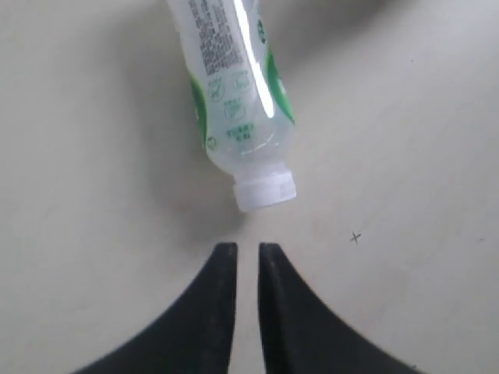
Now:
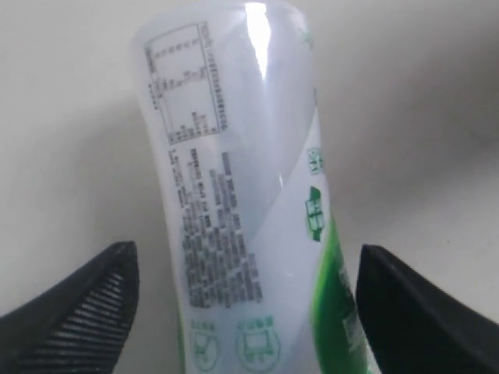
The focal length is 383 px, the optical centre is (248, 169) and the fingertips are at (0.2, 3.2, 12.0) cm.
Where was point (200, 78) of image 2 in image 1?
out of view
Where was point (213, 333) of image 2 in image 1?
[220, 82]
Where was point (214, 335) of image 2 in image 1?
[221, 83]
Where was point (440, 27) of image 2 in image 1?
out of view
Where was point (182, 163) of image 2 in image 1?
[198, 4]
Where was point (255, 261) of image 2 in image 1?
[238, 46]
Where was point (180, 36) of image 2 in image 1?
out of view
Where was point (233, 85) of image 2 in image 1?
out of view
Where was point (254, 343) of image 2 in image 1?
[241, 80]
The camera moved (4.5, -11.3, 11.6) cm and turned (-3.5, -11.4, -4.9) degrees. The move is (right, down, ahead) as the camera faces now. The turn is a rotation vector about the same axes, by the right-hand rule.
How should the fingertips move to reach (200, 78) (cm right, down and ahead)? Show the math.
Match in image 1: out of view, so can't triangulate
Depth ~ 10.7 cm
Right of the camera = (x - centre x) * depth / focal length = (200 - 248) * 10.7 / 383 = -1.3 cm
Down from the camera = (y - centre y) * depth / focal length = (78 - 169) * 10.7 / 383 = -2.5 cm
Offset = (right, down, depth) - fingertips = (-1.3, -2.5, 10.7) - (0.2, 3.2, 12.0) = (-1.5, -5.7, -1.3) cm
Between the fingers? no
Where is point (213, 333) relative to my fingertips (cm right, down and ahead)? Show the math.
Match in image 1: (220, 82)
Lens distortion: small
Corrected for the turn = (220, 82) rotated by (3.5, 11.4, 4.9) degrees = (305, 57)
Shift in y = 57 - 333 = -276 px
Pixels from centre = 57 - 169 = -112 px
Depth = (focal length * move down - pixels from centre * move ahead) / shift = (383 * (-11.3) - (-112) * 11.6) / (-276) = (-4327.9 - (-1299.2)) / (-276) = -3028.7 / (-276) = 11.0 cm
Right of the camera = (x - centre x) * depth / focal length = (213 - 248) * 11.0 / 383 = -1.0 cm
Down from the camera = (y - centre y) * depth / focal length = (333 - 169) * 11.0 / 383 = 4.7 cm
Offset = (right, down, depth) - fingertips = (-1.0, 4.7, 11.0) - (0.2, 3.2, 12.0) = (-1.2, 1.5, -1.0) cm
Between the fingers? maybe
